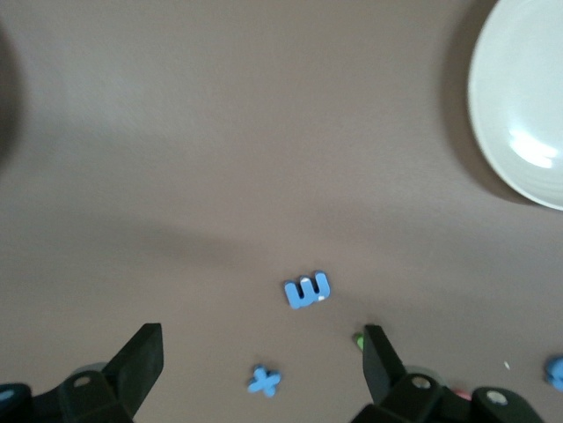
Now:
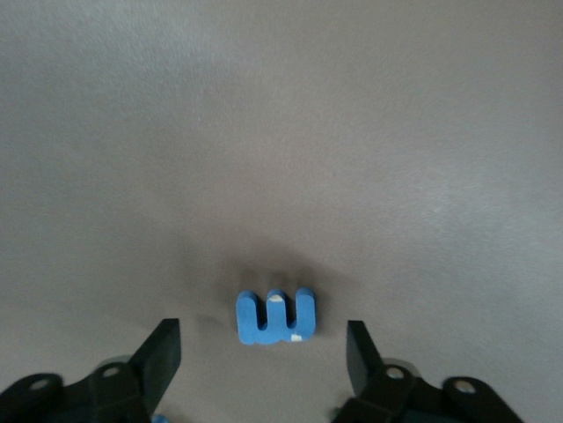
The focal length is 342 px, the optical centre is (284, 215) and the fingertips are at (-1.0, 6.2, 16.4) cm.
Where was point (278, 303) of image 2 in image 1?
[306, 282]
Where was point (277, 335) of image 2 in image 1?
[311, 299]
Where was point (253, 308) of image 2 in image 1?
[295, 288]
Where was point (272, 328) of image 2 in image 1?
[307, 296]
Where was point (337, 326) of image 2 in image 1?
[342, 286]
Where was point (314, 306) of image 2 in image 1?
[326, 278]
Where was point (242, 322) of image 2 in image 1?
[290, 297]
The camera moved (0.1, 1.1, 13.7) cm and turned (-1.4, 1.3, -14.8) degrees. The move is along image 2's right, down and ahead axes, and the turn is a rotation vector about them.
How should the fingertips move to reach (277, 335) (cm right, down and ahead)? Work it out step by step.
In image 1: (311, 299)
Lens distortion: small
Without the rotation = (311, 299) rotated by (1.4, -1.3, 14.8) degrees = (282, 293)
Parallax in y = 293 - 335 = -42 px
Pixels from centre = 293 - 215 = 78 px
Depth = (focal length · move down - pixels from centre · move ahead) / parallax = (342 · 1.1 - 78 · 13.7) / (-42) = (376.2 - 1068.6) / (-42) = -692.4 / (-42) = 16.5 cm
Right of the camera = (x - centre x) · depth / focal length = (277 - 284) · 16.5 / 342 = -0.3 cm
Down from the camera = (y - centre y) · depth / focal length = (335 - 215) · 16.5 / 342 = 5.8 cm
Offset = (right, down, depth) - fingertips = (-0.3, 5.8, 16.5) - (-1.0, 6.2, 16.4) = (0.7, -0.4, 0.1) cm
Is that point where the fingertips would close? yes
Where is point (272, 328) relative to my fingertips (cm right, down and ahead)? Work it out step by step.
In image 1: (307, 296)
Lens distortion: small
Without the rotation = (307, 296) rotated by (1.4, -1.3, 14.8) degrees = (279, 289)
Parallax in y = 289 - 328 = -39 px
Pixels from centre = 289 - 215 = 74 px
Depth = (focal length · move down - pixels from centre · move ahead) / parallax = (342 · 1.1 - 74 · 13.7) / (-39) = (376.2 - 1013.8) / (-39) = -637.6 / (-39) = 16.3 cm
Right of the camera = (x - centre x) · depth / focal length = (272 - 284) · 16.3 / 342 = -0.6 cm
Down from the camera = (y - centre y) · depth / focal length = (328 - 215) · 16.3 / 342 = 5.4 cm
Offset = (right, down, depth) - fingertips = (-0.6, 5.4, 16.3) - (-1.0, 6.2, 16.4) = (0.4, -0.8, -0.1) cm
Is that point where the fingertips would close? yes
